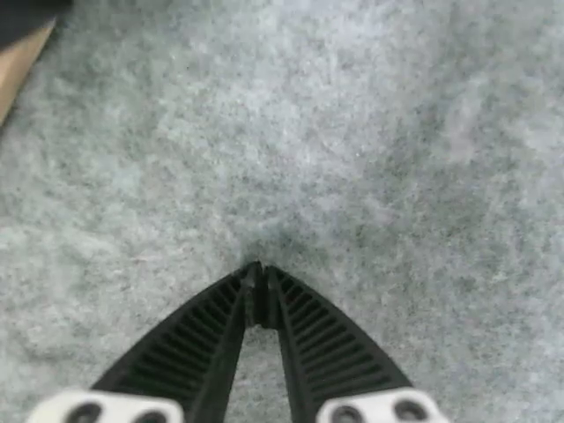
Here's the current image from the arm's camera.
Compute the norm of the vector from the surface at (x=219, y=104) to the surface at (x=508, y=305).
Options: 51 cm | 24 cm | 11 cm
11 cm
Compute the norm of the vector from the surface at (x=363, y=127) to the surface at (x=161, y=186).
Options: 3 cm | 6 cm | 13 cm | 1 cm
6 cm
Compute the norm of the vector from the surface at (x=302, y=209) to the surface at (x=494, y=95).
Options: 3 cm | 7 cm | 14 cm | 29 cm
7 cm
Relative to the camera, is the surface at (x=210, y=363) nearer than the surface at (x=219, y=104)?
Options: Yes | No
Yes
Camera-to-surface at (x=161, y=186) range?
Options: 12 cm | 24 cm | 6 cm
12 cm
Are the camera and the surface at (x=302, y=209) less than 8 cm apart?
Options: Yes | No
No
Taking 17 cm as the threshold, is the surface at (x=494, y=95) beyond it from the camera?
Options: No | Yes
No
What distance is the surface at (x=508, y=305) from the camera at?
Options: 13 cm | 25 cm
13 cm
